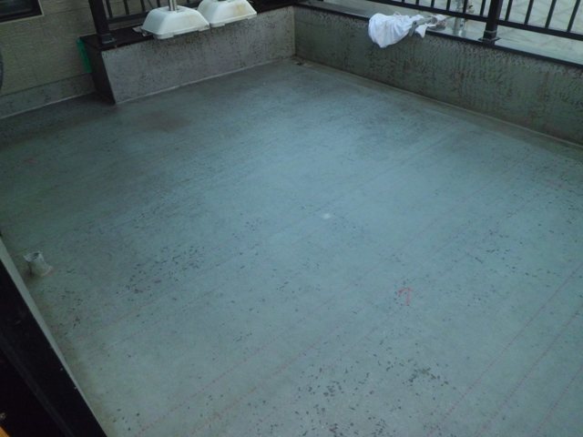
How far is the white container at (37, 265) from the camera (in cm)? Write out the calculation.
Edges: (32, 252), (43, 276)
Real size ~ 12.2 cm
Size in pixels = sqrt((43 - 32)**2 + (276 - 252)**2) = 26 px
Focal length ~ 440 px
Distance from the camera = focal length * real size / size in pixels = 440 * 12.2 / 26 = 206.5 cm
